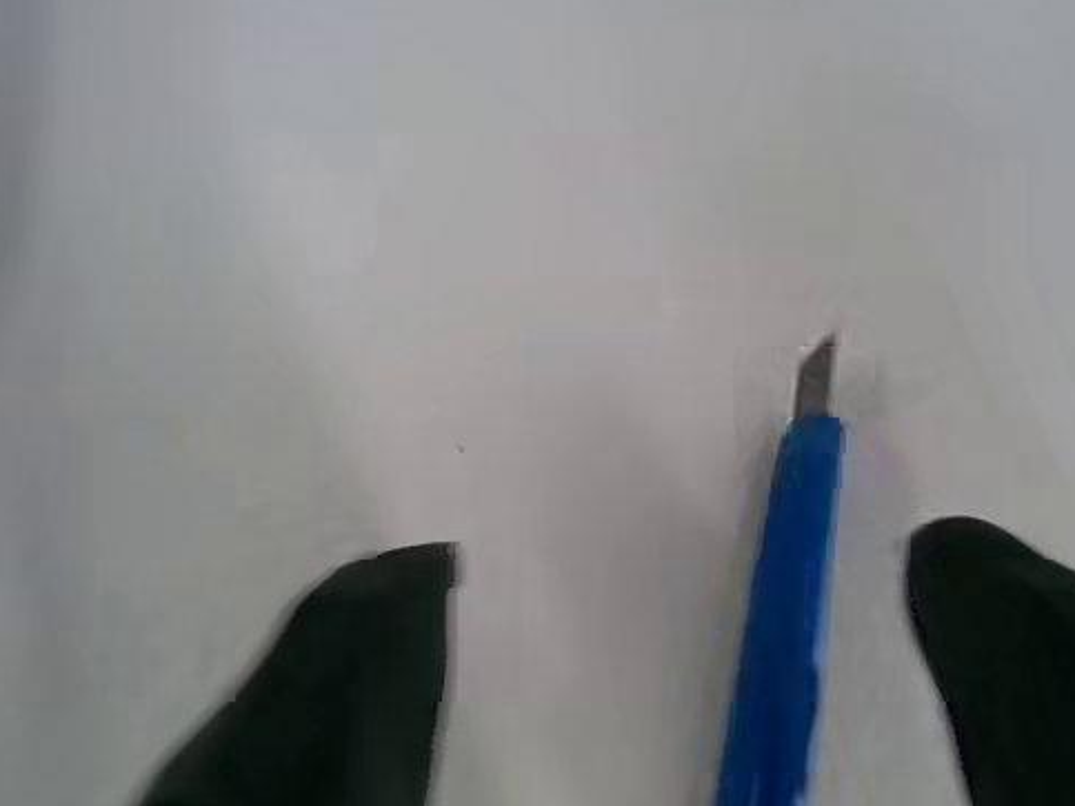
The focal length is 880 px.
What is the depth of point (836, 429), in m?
0.14
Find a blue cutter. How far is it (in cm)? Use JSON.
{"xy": [780, 660], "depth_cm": 12.7}
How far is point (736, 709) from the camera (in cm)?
12.6
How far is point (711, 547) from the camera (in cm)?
14.5
